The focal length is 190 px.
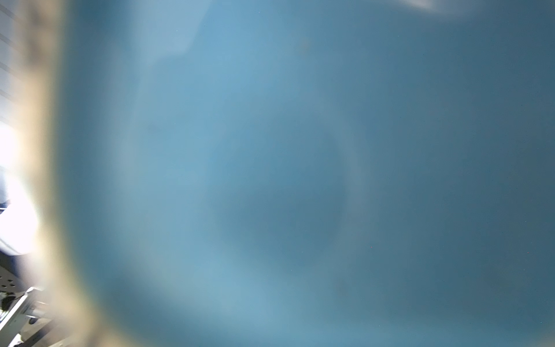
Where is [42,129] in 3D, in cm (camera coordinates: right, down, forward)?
(-7.8, -1.3, 6.7)

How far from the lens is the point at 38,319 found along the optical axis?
6.8 cm

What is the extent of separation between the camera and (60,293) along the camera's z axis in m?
0.072

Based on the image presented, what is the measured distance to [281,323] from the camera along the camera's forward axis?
62 mm

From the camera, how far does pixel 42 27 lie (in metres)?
0.063

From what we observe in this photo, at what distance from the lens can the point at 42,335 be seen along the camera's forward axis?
0.219 ft

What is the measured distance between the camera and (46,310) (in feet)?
0.228

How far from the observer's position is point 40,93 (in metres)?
0.065

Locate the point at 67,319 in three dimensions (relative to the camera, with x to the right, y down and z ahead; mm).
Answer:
(-70, 50, 68)

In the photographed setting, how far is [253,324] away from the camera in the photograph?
0.205ft

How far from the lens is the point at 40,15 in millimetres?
62
